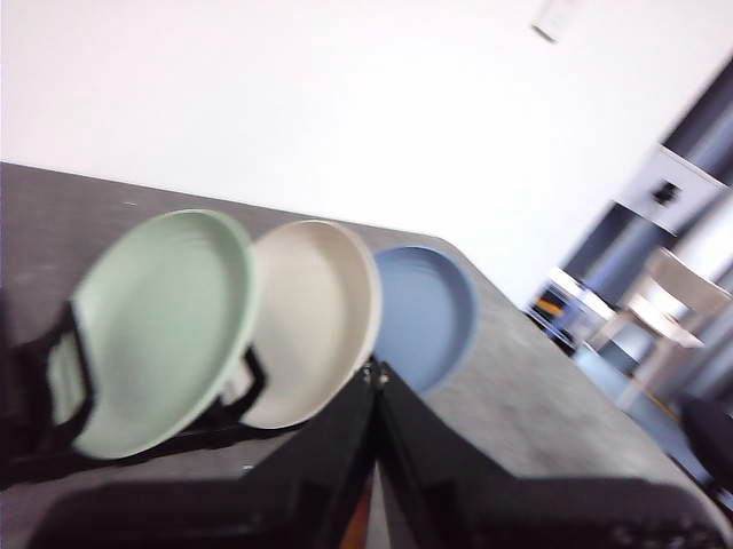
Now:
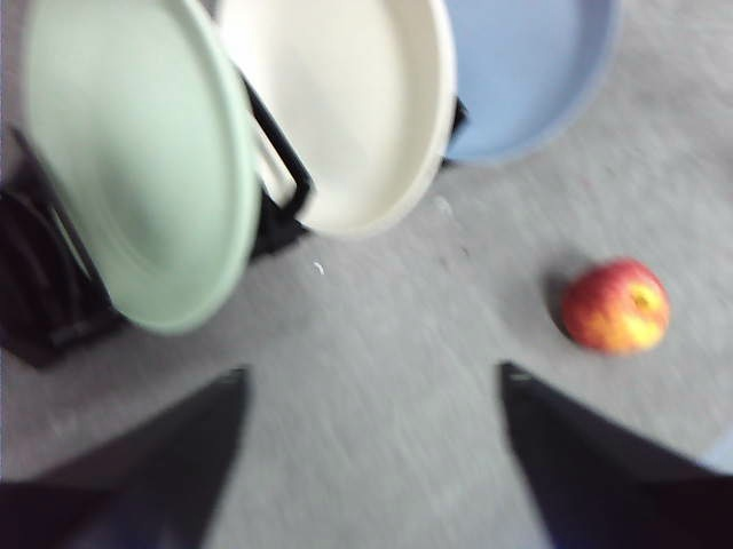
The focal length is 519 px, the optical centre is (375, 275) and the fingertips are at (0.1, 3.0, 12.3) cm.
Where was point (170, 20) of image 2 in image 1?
[213, 255]
